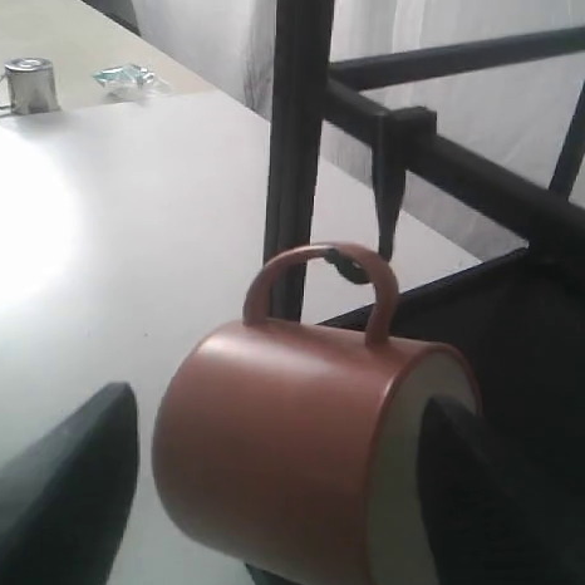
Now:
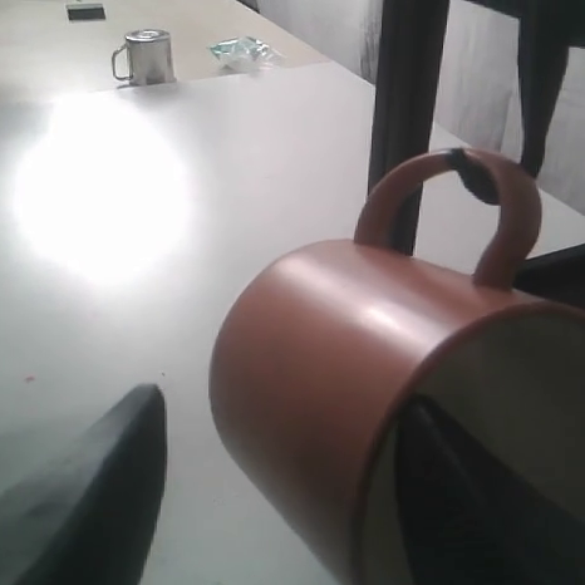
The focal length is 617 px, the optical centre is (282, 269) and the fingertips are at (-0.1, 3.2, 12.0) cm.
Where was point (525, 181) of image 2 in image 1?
[386, 267]
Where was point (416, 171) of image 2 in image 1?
[296, 257]
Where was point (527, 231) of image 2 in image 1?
[392, 300]
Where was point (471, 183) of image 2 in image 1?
[345, 271]
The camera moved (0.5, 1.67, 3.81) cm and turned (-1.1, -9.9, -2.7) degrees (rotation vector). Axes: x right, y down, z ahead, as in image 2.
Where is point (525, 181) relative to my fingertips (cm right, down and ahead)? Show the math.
Same point in image 1: (386, 267)
Lens distortion: small
Without the rotation = (386, 267) rotated by (1.1, 9.9, 2.7) degrees = (500, 262)
Disparity in y = 262 - 181 = 81 px
Pixels from centre = 262 - 269 = -7 px
Depth = (focal length * move down - pixels from centre * move ahead) / disparity = (617 * 1.67 - (-7) * 3.81) / 81 = (1030.39 - (-26.67)) / 81 = 1057.06 / 81 = 13.1 cm
Right of the camera = (x - centre x) * depth / focal length = (525 - 282) * 13.1 / 617 = 5.2 cm
Down from the camera = (y - centre y) * depth / focal length = (181 - 269) * 13.1 / 617 = -1.9 cm
From the fingertips = (right, down, depth) - fingertips = (5.2, -1.9, 13.1) - (-0.1, 3.2, 12.0) = (5.3, -5.1, 1.1) cm
If I closed now, would that point be between the fingertips? no
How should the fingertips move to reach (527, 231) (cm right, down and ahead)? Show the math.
Same point in image 1: (392, 300)
Lens distortion: small
Without the rotation = (392, 300) rotated by (1.1, 9.9, 2.7) degrees = (505, 297)
Disparity in y = 297 - 231 = 66 px
Pixels from centre = 297 - 269 = 28 px
Depth = (focal length * move down - pixels from centre * move ahead) / disparity = (617 * 1.67 - 28 * 3.81) / 66 = (1030.39 - 106.68) / 66 = 923.71 / 66 = 14.0 cm
Right of the camera = (x - centre x) * depth / focal length = (527 - 282) * 14.0 / 617 = 5.6 cm
Down from the camera = (y - centre y) * depth / focal length = (231 - 269) * 14.0 / 617 = -0.9 cm
From the fingertips = (right, down, depth) - fingertips = (5.6, -0.9, 14.0) - (-0.1, 3.2, 12.0) = (5.7, -4.1, 2.0) cm
If I closed now, would that point be between the fingertips? no
